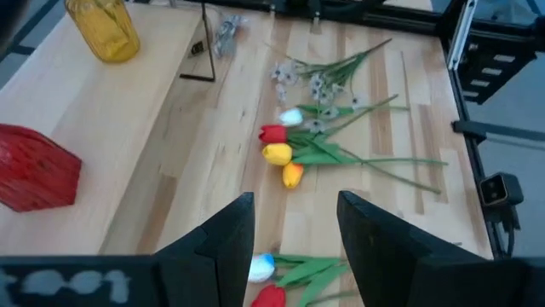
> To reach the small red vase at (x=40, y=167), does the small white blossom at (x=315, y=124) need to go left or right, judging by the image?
Left.
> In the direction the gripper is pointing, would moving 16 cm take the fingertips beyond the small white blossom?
No.
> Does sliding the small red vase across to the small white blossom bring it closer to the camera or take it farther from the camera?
Farther.
